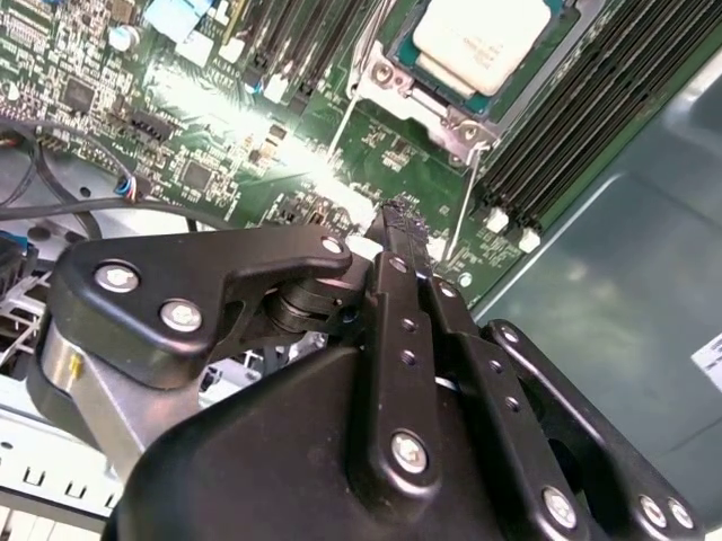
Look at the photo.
Question: For this image, is the surface at (442,170) less than 90mm away from the camera?
1. No
2. Yes
Answer: 1. No

Question: Is the cpu cover at (389,77) out past 110mm from the camera?
1. No
2. Yes
Answer: 2. Yes

Question: Give me the depth of the surface at (79,41).
1. 106mm
2. 183mm
Answer: 2. 183mm

Question: Would the surface at (328,304) be more than 300mm from the camera in this shot?
1. Yes
2. No
Answer: 2. No

Question: What's the distance to the surface at (256,320) from the camera position?
1. 27mm
2. 68mm
3. 108mm
4. 43mm
Answer: 3. 108mm

Question: Depth of the surface at (152,78) from the viewer?
1. 191mm
2. 286mm
3. 430mm
Answer: 1. 191mm

Question: The surface at (153,264) is how far from the camera?
1. 41mm
2. 147mm
3. 278mm
4. 77mm
Answer: 4. 77mm

Question: Tell me how far into the scene the surface at (406,272) sits, measured from the camera.
1. 44mm
2. 74mm
3. 125mm
Answer: 3. 125mm

